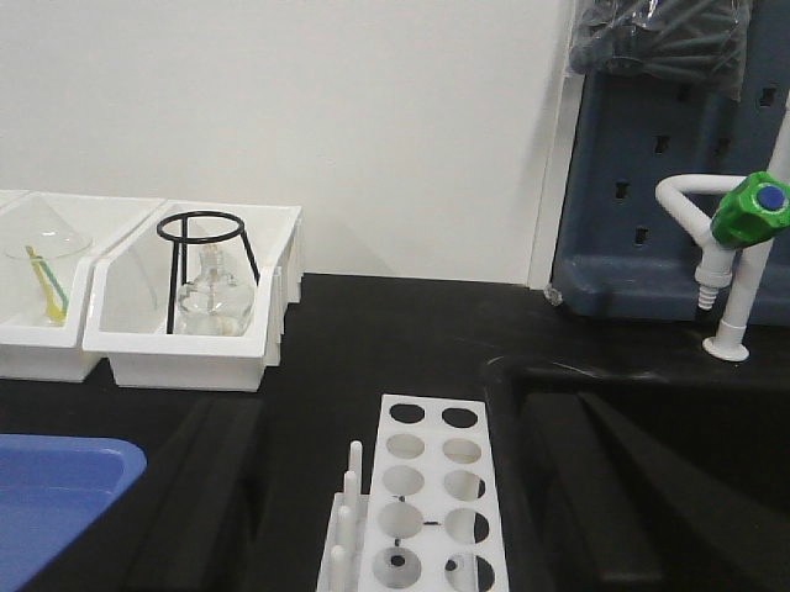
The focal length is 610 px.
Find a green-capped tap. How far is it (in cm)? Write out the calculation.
Pixel: (753, 215)
Endpoints: (732, 190), (773, 236)
Apparent size = √((773 − 732)² + (236 − 190)²) = 62 px
Actual size ≈ 3.9 cm
Distance = focal length × actual size ÷ apparent size = 610 × 3.9 ÷ 62 = 38.4 cm
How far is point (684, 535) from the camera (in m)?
0.074
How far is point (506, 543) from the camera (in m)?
0.427
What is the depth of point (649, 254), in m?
0.756
